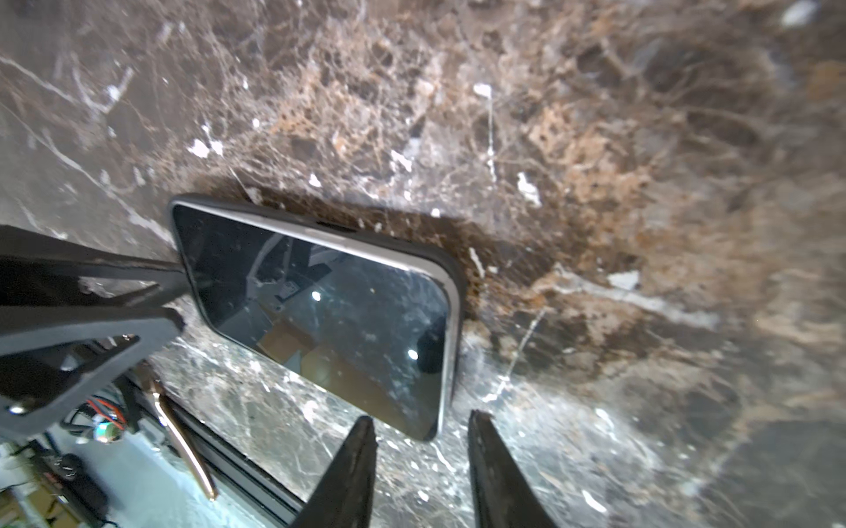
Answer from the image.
- pre-approach TCP alignment for the dark phone case seen at (460, 284): Right 1.4 cm, then up 3.8 cm
- the dark phone case seen at (460, 284) ahead of fingertips along the approach axis: 2.1 cm
